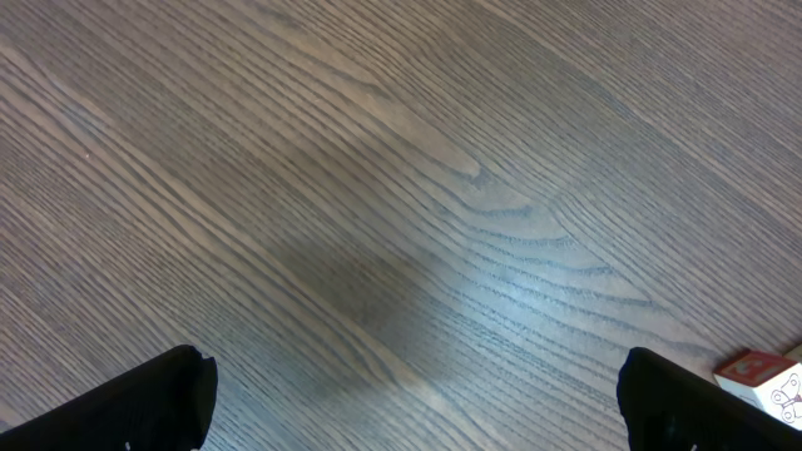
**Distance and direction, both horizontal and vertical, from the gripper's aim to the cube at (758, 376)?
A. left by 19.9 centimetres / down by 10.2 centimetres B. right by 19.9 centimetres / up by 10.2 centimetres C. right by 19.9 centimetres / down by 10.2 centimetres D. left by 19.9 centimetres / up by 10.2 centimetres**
C. right by 19.9 centimetres / down by 10.2 centimetres

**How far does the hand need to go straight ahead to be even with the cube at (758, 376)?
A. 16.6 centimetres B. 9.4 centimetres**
B. 9.4 centimetres

